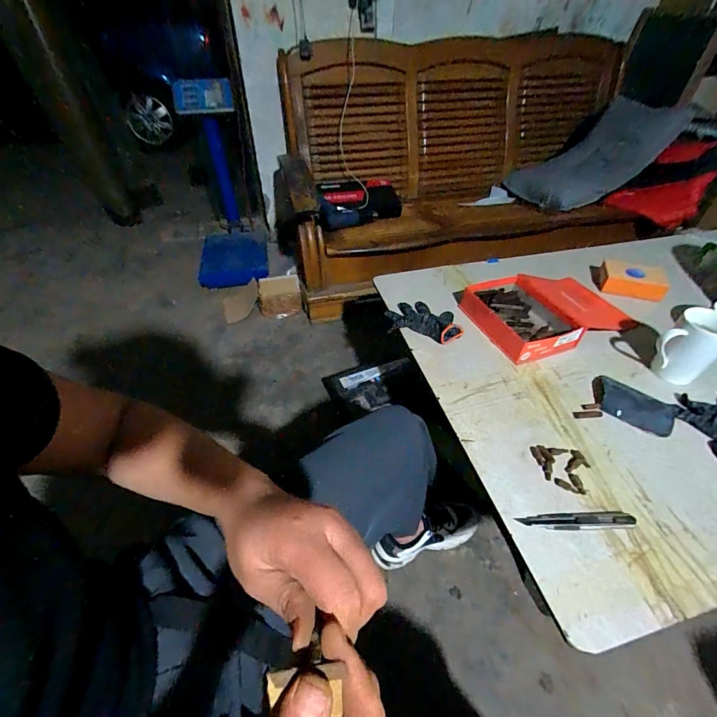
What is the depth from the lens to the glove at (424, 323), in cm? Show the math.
Edge pixels: (385, 311), (463, 334)
Physical size parallel to the image plane ≈ 17.5 cm
Apparent size = √((463 - 385)² + (334 - 311)²) = 81 px
Focal length ≈ 370 px
Depth = focal length · physical size / apparent size = 370 · 17.5 / 81 = 79.9 cm
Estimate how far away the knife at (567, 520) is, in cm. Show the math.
Edge pixels: (517, 522), (635, 517)
Physical size parallel to the image plane ≈ 16.0 cm
Apparent size = √((635 - 517)² + (522 - 517)²) = 118 px
Depth = focal length · physical size / apparent size = 370 · 16.0 / 118 = 50.2 cm
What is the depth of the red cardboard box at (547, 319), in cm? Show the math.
Edge pixels: (459, 298), (636, 324)
Physical size parallel to the image plane ≈ 39.4 cm
Apparent size = √((636 - 459)² + (324 - 298)²) = 179 px
Depth = focal length · physical size / apparent size = 370 · 39.4 / 179 = 81.4 cm
